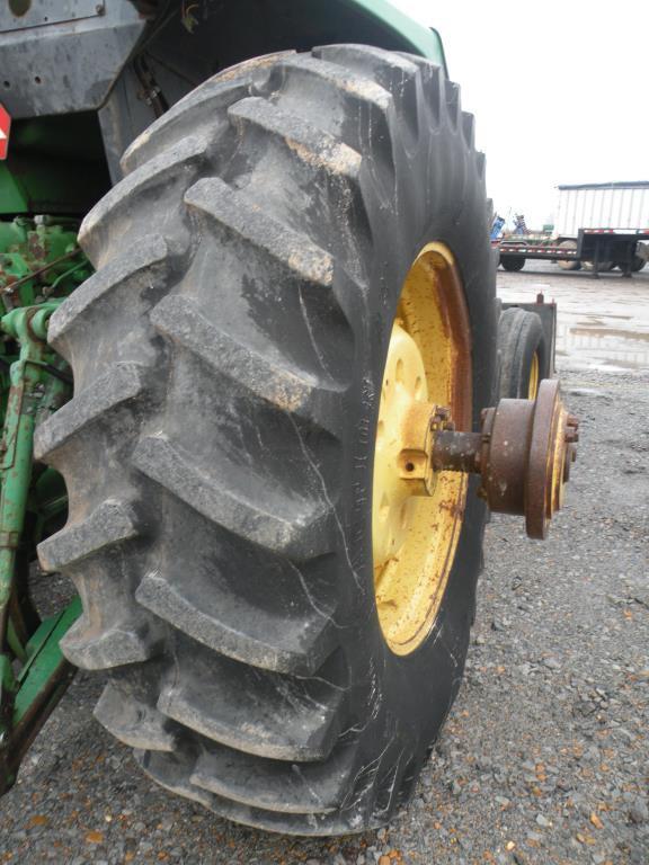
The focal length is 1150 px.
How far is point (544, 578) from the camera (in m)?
3.611
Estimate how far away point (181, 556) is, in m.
1.986
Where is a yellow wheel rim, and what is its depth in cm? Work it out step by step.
Position in the image: (399, 500)
Opposite edges: (402, 652), (436, 243)
Size in pixels = √((436 − 402)² + (652 − 243)²) = 410 px
True size ≈ 100.0 cm
Depth = focal length × true size / size in pixels = 1150 × 100.0 / 410 = 280.5 cm
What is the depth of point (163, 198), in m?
2.061
